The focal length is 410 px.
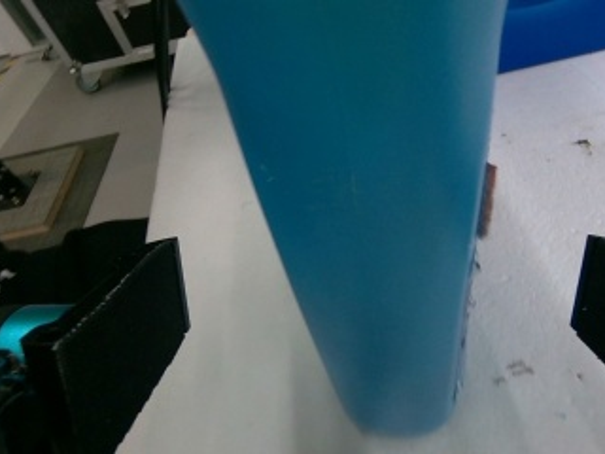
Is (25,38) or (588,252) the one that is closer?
(588,252)

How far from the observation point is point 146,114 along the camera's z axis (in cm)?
166.4

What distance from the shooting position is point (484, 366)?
0.514 feet

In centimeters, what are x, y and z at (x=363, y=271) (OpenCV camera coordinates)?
(1.2, 0.8, 7.6)

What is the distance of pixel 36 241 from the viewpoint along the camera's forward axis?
50.93 inches

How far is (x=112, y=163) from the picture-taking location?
1488 millimetres

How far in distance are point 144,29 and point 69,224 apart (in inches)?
35.03

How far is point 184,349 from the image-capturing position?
0.636ft

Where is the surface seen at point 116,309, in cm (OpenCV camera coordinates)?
(-3.2, 1.4, 7.4)

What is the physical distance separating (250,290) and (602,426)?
154 millimetres

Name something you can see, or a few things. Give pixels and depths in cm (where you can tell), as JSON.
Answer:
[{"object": "blue box", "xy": [596, 29], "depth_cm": 26.2}, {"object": "blue bottle", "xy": [369, 190]}]

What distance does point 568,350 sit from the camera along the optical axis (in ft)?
0.500

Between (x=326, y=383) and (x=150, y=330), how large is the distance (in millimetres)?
101

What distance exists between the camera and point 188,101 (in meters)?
0.345

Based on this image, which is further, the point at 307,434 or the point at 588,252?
the point at 307,434

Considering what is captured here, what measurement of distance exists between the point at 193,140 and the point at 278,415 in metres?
0.210

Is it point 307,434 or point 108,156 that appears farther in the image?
point 108,156

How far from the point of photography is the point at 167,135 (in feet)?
1.049
